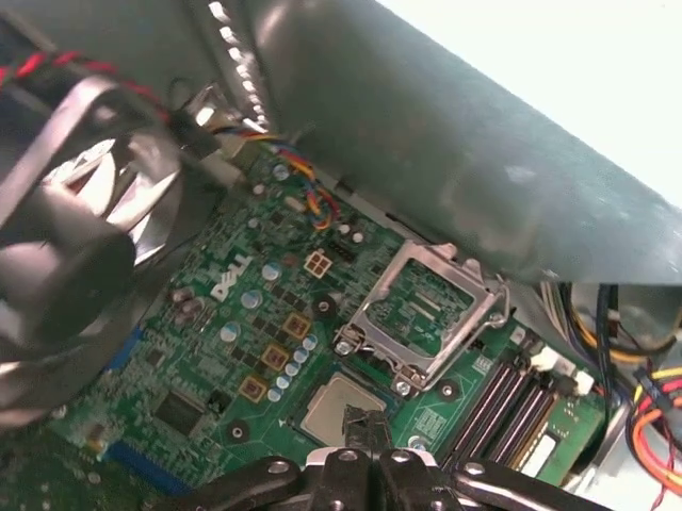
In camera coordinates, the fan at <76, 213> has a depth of 4 inches.
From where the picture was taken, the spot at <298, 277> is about 8 inches away.
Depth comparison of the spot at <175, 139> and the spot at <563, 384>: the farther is the spot at <563, 384>.
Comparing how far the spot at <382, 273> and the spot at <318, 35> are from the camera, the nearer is the spot at <318, 35>.
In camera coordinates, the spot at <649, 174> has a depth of 3 inches.
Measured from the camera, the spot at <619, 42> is 3 inches away.
